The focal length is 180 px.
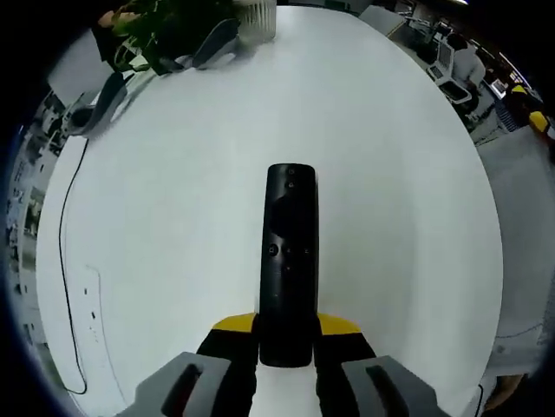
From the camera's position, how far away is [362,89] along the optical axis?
0.20 metres

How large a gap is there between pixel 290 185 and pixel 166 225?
0.12 meters

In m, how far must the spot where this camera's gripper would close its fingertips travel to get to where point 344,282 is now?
0.05

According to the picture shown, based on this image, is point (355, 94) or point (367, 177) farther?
point (355, 94)

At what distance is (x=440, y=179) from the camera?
0.16m

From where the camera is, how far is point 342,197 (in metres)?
0.15

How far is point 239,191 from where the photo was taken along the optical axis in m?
0.15

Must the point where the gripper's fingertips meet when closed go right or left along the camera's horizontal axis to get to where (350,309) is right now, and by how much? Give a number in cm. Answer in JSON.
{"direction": "right", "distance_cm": 5.5}

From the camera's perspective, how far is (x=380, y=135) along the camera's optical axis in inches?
6.84

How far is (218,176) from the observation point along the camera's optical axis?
0.16 m

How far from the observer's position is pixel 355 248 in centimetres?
14.3

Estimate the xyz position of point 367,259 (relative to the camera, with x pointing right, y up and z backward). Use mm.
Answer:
(67, -31, -141)

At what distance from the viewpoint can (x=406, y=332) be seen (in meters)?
0.12

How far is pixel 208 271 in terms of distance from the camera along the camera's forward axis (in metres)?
0.14

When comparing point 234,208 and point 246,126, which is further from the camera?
point 246,126

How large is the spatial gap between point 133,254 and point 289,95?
252 millimetres

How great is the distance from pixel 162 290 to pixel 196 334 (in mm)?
50

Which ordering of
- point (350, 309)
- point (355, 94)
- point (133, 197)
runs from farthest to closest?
point (355, 94), point (133, 197), point (350, 309)

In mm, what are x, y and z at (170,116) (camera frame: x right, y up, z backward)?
(-157, 143, -181)

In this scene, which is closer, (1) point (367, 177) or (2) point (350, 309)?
(2) point (350, 309)

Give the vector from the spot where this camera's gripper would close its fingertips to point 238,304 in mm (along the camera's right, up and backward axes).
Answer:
(-35, -14, -7)

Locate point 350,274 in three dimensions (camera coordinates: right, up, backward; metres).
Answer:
(0.052, -0.042, -0.138)

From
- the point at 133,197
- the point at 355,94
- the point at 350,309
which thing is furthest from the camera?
the point at 355,94

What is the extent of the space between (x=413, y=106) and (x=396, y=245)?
23.7 cm

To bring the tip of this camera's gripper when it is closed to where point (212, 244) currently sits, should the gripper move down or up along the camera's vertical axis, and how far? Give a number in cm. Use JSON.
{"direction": "up", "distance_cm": 3.2}

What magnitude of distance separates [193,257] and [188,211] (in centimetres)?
4.2

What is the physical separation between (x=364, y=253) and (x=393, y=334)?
0.278 ft
